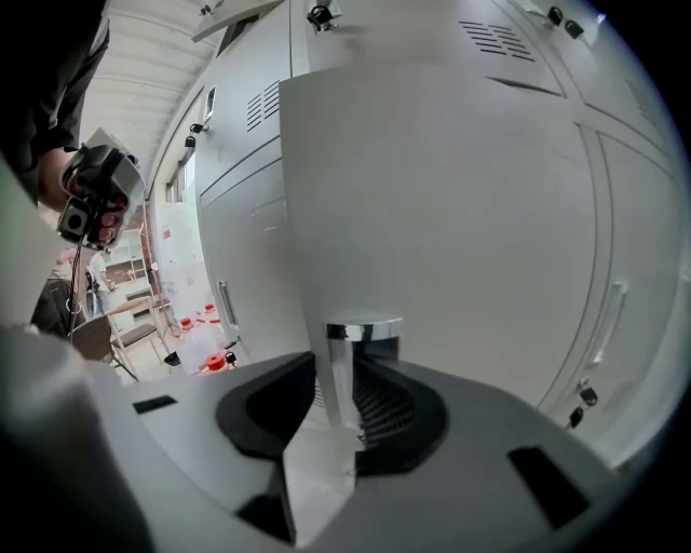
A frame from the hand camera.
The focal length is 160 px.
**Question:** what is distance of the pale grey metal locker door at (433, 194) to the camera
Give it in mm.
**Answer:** In this image, the depth of the pale grey metal locker door at (433, 194) is roughly 87 mm.

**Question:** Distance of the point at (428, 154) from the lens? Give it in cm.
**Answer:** Seen from the camera, the point at (428, 154) lies at a depth of 8 cm.

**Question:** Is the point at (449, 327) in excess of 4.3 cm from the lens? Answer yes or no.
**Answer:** Yes.

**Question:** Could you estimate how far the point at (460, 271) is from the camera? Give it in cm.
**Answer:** The range from the camera to the point at (460, 271) is 9 cm.

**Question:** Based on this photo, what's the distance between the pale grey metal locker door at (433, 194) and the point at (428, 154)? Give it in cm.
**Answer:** The pale grey metal locker door at (433, 194) and the point at (428, 154) sit about 3 cm from each other.

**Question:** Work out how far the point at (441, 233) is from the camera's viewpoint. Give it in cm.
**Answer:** From the lens, the point at (441, 233) is about 9 cm away.

